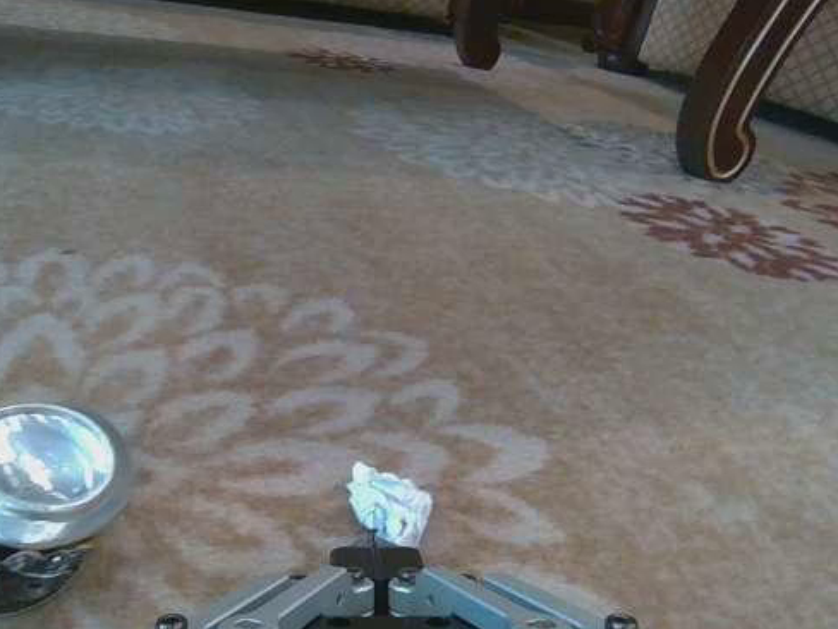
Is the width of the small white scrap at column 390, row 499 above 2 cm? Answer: Yep.
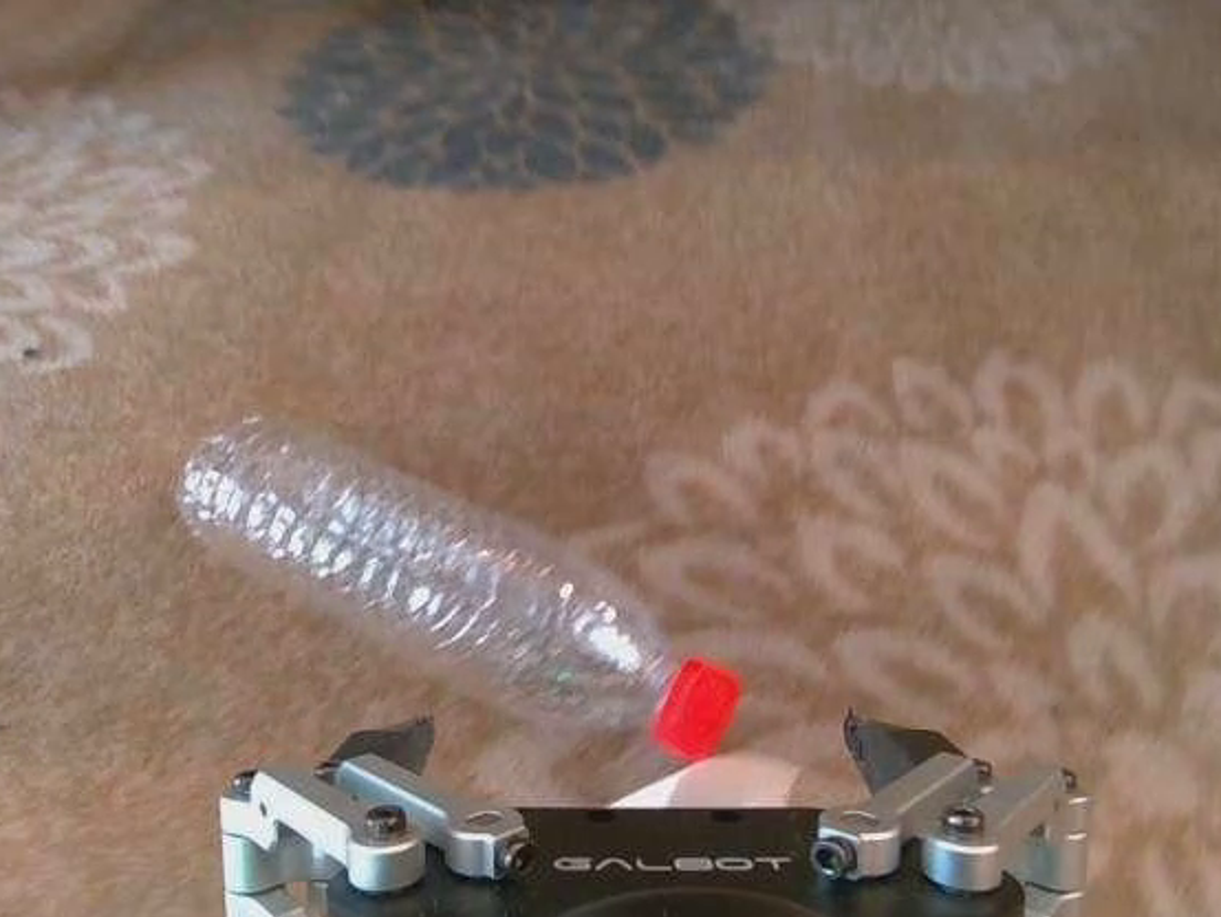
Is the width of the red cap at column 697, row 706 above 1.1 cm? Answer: Yep.
